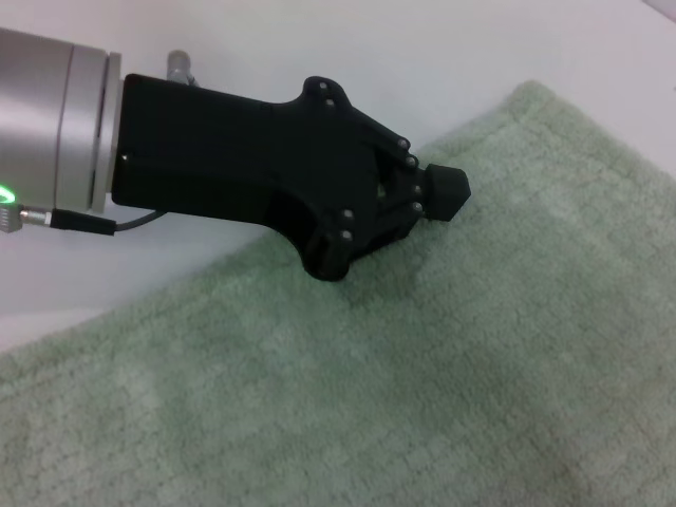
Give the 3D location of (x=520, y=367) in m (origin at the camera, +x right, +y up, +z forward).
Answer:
(0.067, -0.043, 0.248)

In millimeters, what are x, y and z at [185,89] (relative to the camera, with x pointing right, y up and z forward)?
(-55, 57, 222)

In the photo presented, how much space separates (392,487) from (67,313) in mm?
150

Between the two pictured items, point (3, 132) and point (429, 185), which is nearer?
point (3, 132)

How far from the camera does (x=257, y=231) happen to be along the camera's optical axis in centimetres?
28.8

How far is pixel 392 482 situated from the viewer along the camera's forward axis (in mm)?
227

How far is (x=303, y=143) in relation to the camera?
0.771 feet

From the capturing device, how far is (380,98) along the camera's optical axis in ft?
1.096

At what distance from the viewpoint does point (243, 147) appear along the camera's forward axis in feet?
0.733

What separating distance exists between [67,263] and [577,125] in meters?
0.244

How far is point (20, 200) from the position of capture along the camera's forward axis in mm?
208

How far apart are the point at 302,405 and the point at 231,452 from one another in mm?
31

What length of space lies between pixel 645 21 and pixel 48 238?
0.334 m

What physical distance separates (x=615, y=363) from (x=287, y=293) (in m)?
0.132

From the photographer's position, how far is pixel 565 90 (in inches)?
12.99

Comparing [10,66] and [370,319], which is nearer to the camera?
[10,66]

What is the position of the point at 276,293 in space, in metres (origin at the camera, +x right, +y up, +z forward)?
(-0.029, -0.016, 0.269)

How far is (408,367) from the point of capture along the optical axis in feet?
0.820

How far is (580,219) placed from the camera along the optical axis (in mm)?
282

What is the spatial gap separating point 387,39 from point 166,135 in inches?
7.40

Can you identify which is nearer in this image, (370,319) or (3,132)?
(3,132)
